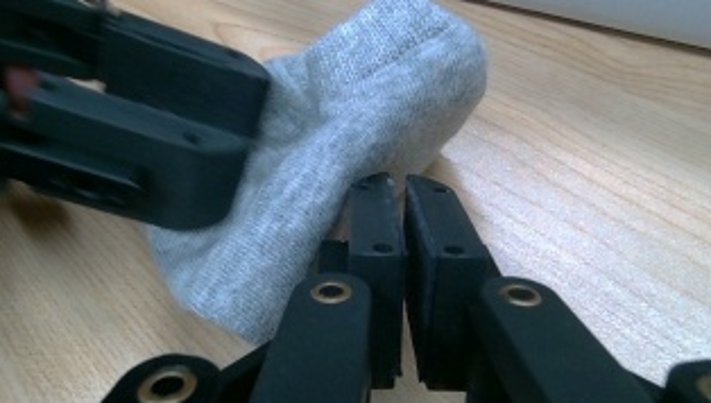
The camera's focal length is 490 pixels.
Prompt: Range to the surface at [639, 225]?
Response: I'd say 12.0 centimeters.

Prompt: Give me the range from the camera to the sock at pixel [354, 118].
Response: 8.7 centimeters or so.

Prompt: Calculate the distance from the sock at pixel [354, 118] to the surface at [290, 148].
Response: Best guess: 1.6 centimeters.

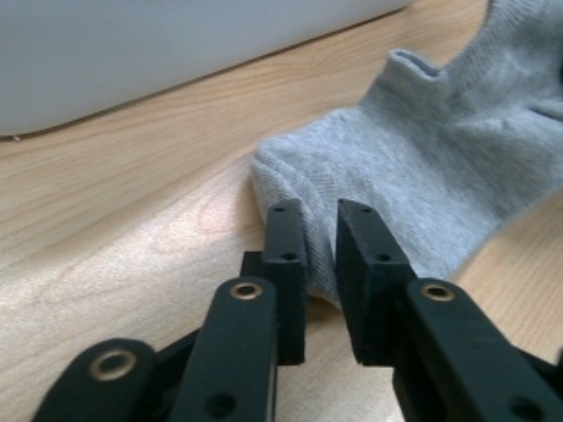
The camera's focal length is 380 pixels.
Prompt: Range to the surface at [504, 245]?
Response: I'd say 15.8 centimeters.

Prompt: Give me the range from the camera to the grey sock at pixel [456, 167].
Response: 14.3 centimeters or so.

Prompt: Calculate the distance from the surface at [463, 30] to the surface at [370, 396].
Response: Best guess: 27.3 centimeters.

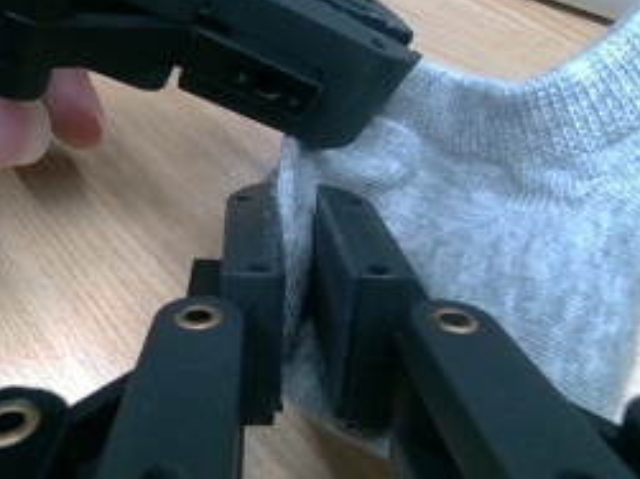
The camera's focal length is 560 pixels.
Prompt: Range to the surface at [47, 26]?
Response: I'd say 7.2 centimeters.

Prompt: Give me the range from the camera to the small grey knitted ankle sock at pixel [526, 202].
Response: 10.0 centimeters or so.

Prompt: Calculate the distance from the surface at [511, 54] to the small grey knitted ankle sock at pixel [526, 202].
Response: Best guess: 7.6 centimeters.

